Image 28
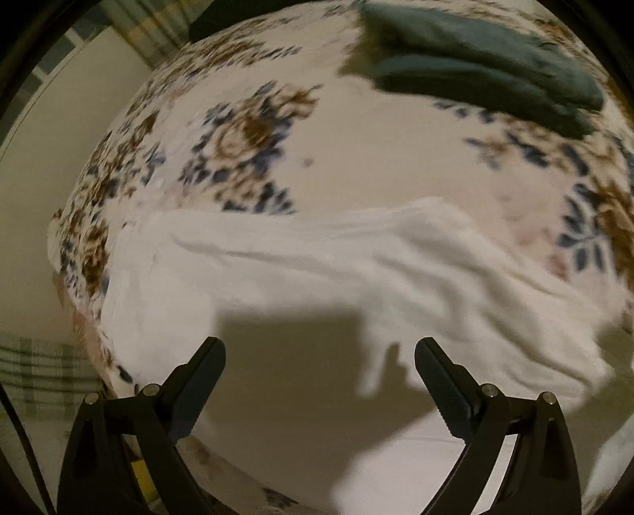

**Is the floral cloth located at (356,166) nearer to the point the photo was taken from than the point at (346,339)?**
No.

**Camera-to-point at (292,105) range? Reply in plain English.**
Measured from the camera, the point at (292,105) is 24.1 cm away.

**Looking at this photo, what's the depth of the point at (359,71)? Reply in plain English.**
The distance between the lens and the point at (359,71) is 23.7 cm.

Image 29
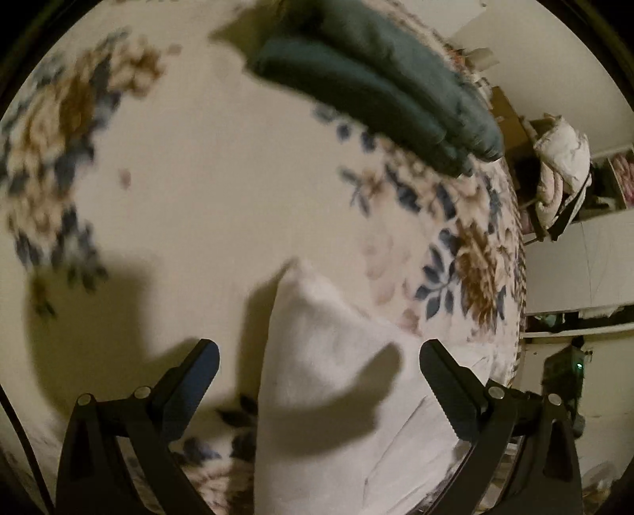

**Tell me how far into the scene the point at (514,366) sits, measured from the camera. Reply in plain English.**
In this image, the depth of the point at (514,366) is roughly 37.4 cm.

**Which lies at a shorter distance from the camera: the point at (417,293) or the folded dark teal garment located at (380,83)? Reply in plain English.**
Between the folded dark teal garment located at (380,83) and the point at (417,293), the nearer to the camera turns out to be the folded dark teal garment located at (380,83).

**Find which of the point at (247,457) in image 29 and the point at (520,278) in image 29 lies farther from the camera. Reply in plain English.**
Comparing how far the point at (247,457) in image 29 and the point at (520,278) in image 29 are from the camera, the farther is the point at (520,278) in image 29.

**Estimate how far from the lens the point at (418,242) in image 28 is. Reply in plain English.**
The scene depth at the point at (418,242) in image 28 is 16.2 cm.

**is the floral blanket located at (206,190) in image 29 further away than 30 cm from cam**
No.

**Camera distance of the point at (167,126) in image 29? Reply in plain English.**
The z-distance from the camera to the point at (167,126) in image 29 is 11.5 cm.

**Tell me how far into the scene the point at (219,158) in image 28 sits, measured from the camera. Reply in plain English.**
The point at (219,158) in image 28 is at a depth of 24.4 cm.

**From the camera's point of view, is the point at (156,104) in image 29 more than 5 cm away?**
Yes.

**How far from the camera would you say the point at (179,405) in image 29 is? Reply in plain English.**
The point at (179,405) in image 29 is at a depth of 6.8 cm.

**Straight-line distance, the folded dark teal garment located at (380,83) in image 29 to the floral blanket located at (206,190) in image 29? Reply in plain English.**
Taking depth into account, the folded dark teal garment located at (380,83) in image 29 and the floral blanket located at (206,190) in image 29 are 15.8 cm apart.

